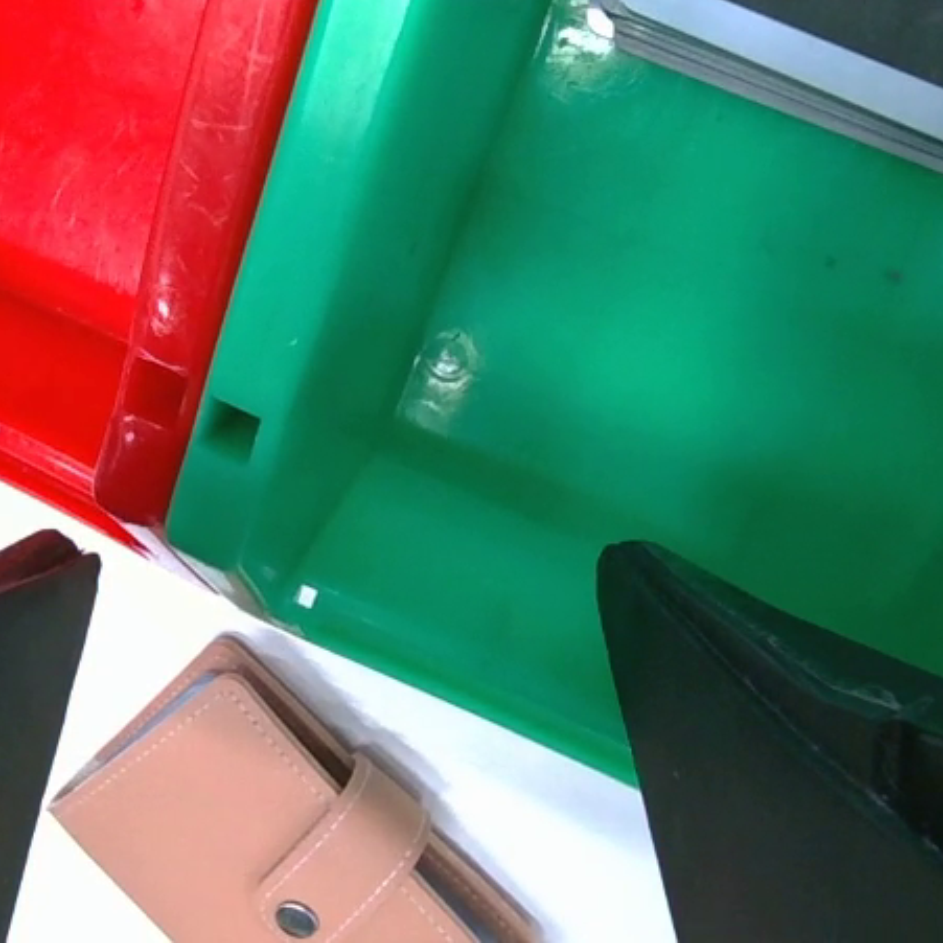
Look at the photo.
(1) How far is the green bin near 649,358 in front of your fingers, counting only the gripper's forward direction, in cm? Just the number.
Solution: 3.2
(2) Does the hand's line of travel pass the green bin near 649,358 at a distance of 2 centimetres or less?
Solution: Nope
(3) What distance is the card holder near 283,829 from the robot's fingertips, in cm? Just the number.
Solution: 8.6
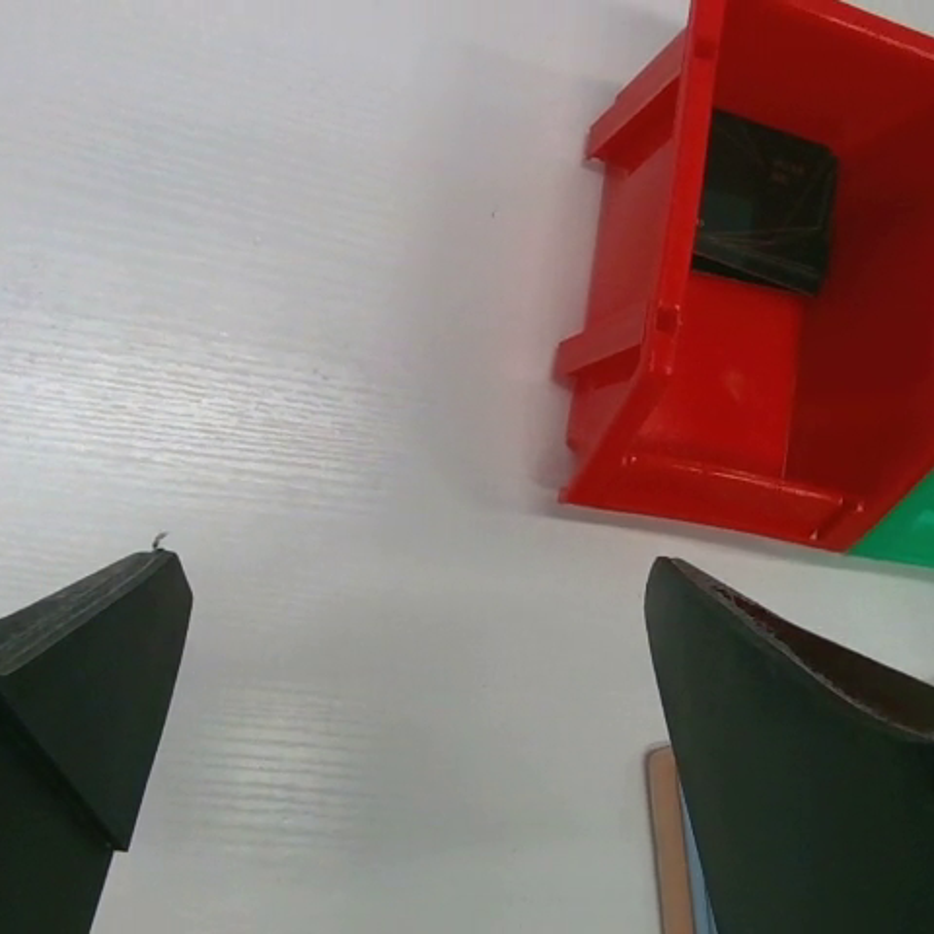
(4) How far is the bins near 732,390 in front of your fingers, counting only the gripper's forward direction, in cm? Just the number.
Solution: 16.6
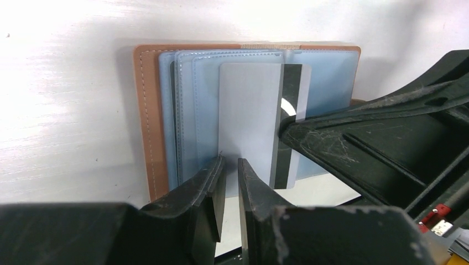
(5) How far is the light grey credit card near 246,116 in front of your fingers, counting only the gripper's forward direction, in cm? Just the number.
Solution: 1.9
